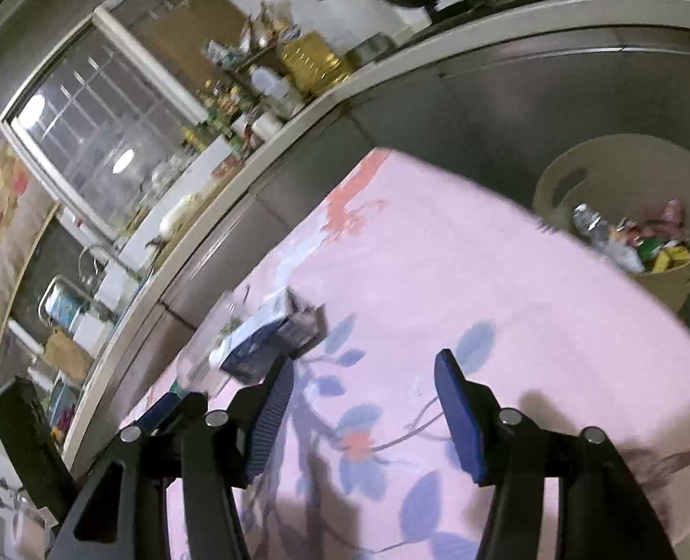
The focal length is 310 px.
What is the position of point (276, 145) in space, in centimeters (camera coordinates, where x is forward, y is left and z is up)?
(75.1, 18.7, 36.0)

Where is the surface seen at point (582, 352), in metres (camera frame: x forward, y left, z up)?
(0.134, -0.137, -0.042)

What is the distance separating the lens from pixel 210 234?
729mm

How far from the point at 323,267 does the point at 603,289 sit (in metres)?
0.304

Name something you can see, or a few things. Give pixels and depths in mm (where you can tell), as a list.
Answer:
- box (267, 342): 287 mm
- beige bin (679, 287)
- bottle (202, 367): 349 mm

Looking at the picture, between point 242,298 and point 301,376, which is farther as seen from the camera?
point 242,298

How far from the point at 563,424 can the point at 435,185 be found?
0.893 feet

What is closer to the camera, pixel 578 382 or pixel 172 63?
pixel 578 382

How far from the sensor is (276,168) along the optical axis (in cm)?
77.3

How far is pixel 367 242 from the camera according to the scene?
0.350 meters

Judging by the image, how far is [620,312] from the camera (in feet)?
0.406

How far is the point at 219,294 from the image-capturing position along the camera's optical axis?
77.2 cm

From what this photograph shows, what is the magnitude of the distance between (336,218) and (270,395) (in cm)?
36.8

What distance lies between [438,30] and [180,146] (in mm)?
1129

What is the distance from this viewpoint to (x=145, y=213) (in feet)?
3.537

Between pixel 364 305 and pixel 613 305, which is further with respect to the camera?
pixel 364 305

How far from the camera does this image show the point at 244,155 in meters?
1.072

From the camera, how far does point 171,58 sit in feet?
3.114
